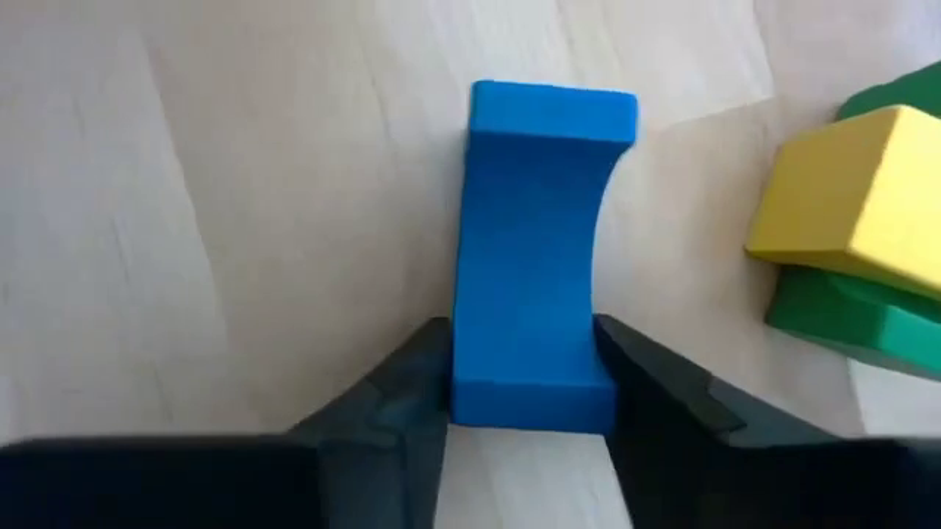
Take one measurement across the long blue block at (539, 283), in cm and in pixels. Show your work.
Real span ≈ 6.1 cm
Edge pixels: (529, 428), (555, 86)
Apparent span = √((555 - 529)² + (428 - 86)²) = 343 px
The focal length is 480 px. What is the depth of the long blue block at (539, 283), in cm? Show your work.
Depth = focal length · real span / apparent span = 480 · 6.1 / 343 = 8.5 cm
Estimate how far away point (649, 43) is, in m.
0.111
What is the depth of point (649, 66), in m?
0.111
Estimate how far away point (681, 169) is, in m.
0.112
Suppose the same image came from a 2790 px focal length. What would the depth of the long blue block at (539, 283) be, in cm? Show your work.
Depth = focal length · real span / apparent span = 2790 · 6.1 / 343 = 49.6 cm
